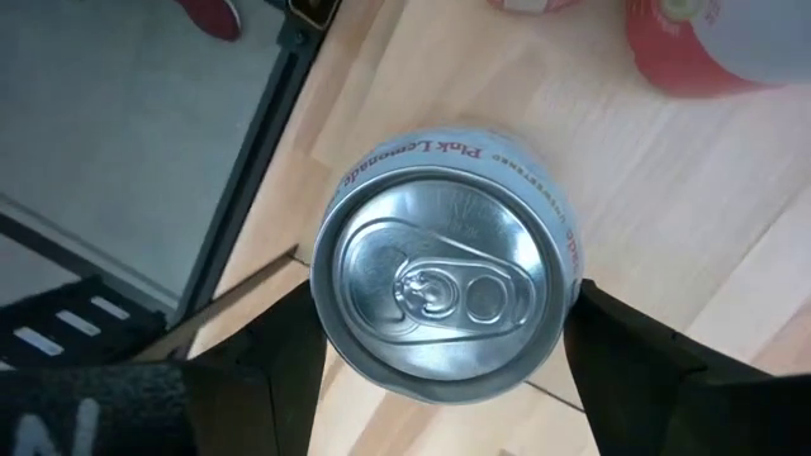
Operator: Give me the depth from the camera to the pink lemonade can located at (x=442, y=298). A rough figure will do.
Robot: That's 3 inches.
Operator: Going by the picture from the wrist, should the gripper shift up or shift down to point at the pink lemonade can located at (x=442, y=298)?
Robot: Looks like up.
